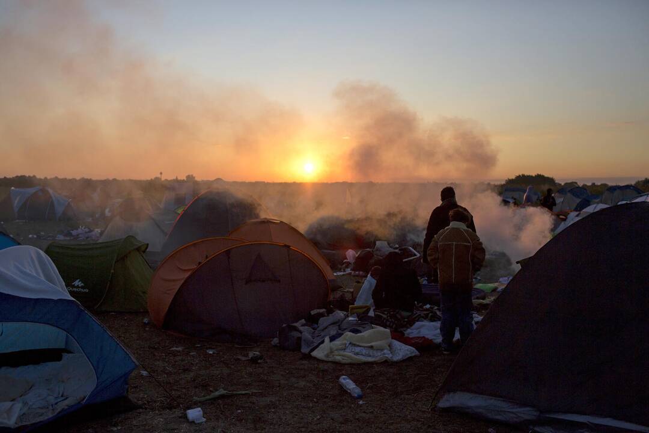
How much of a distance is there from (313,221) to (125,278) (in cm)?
662

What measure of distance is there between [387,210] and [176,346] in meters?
10.4

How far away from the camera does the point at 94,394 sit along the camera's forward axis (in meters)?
4.73

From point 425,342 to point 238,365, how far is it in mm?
2405

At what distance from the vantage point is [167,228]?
1570 centimetres

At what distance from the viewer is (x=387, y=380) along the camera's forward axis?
5895mm

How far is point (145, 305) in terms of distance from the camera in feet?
31.0

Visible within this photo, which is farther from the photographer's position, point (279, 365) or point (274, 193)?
point (274, 193)

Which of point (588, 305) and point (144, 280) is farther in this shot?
point (144, 280)

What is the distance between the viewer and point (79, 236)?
21.6 meters

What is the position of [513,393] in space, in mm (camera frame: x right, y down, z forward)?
(1659, 1548, 4652)

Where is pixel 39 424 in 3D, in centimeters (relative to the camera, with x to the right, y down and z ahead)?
(-237, 173, 442)

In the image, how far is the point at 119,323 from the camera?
28.4 feet

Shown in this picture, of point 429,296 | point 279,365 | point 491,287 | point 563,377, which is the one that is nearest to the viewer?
point 563,377

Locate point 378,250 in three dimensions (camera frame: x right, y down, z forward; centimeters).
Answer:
(138, 86, 1341)

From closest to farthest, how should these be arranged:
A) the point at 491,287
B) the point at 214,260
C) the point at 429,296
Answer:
1. the point at 214,260
2. the point at 429,296
3. the point at 491,287

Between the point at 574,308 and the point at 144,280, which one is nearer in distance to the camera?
the point at 574,308

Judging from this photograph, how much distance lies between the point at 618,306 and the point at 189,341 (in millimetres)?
5429

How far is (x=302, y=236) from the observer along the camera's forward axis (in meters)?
11.1

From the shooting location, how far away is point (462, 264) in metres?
6.40

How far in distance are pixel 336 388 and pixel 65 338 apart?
3295mm

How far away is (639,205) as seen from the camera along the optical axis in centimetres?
466

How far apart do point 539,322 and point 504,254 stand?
10.7 meters
